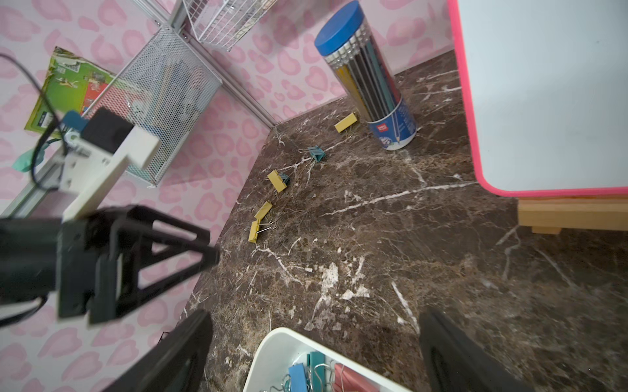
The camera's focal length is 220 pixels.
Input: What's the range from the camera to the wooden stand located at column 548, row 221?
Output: 7.1 inches.
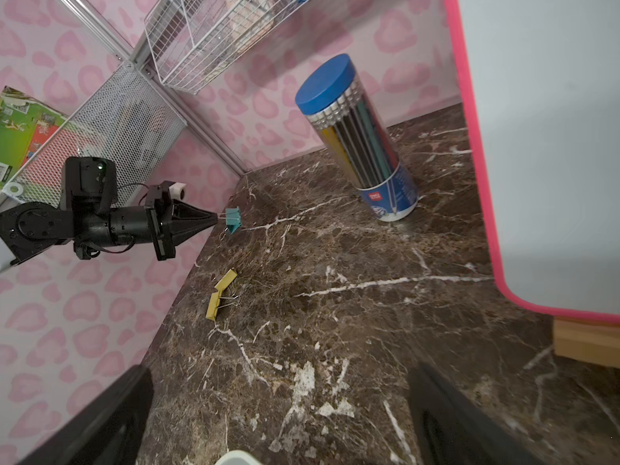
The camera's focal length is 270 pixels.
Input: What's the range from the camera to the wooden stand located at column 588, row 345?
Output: 6.4 inches.
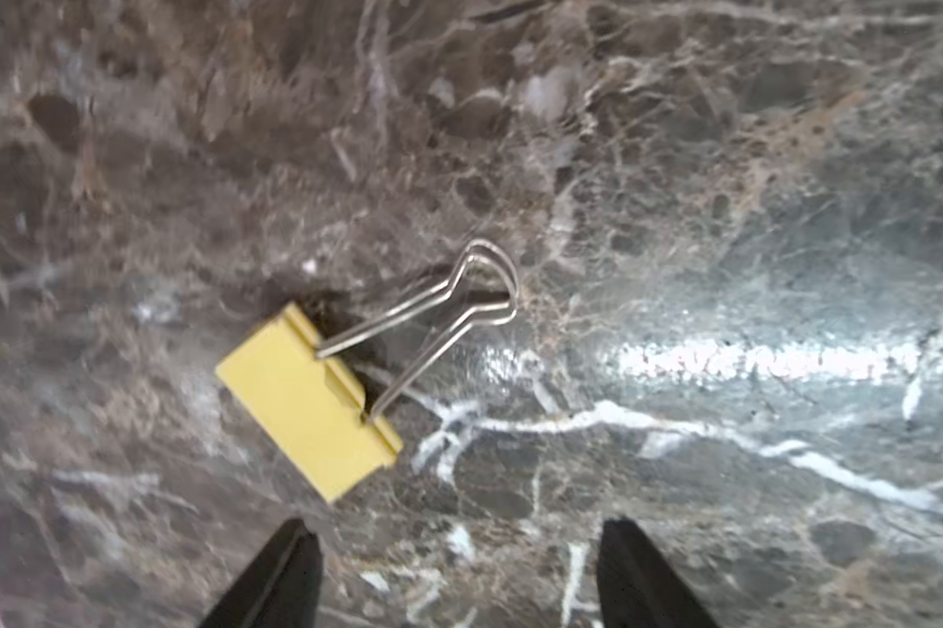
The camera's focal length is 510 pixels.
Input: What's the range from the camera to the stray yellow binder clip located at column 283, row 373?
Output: 5.7 inches.
